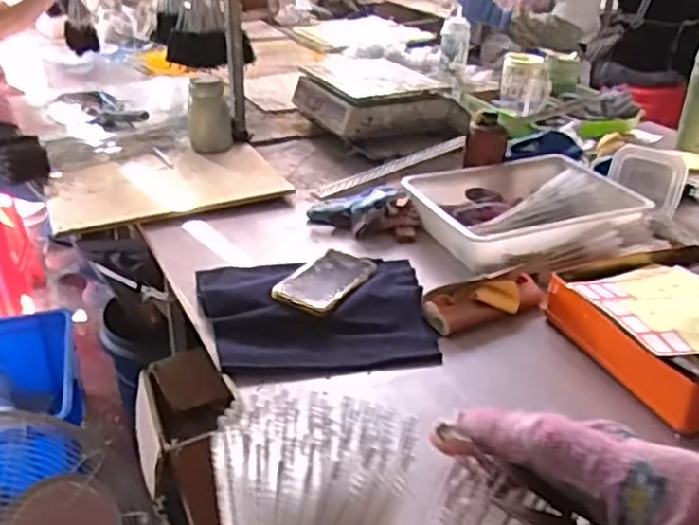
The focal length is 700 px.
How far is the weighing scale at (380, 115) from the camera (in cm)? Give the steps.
Opposite edges: (300, 70), (464, 134)
True span across the view ~ 36.8 cm
Span in pixels = sqrt((464 - 300)**2 + (134 - 70)**2) = 176 px
Depth = focal length * true span / span in pixels = 700 * 36.8 / 176 = 146.4 cm
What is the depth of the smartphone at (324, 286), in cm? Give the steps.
Opposite edges: (271, 295), (377, 266)
True span across the view ~ 14.7 cm
Span in pixels = sqrt((377 - 271)**2 + (295 - 266)**2) = 110 px
Depth = focal length * true span / span in pixels = 700 * 14.7 / 110 = 93.5 cm
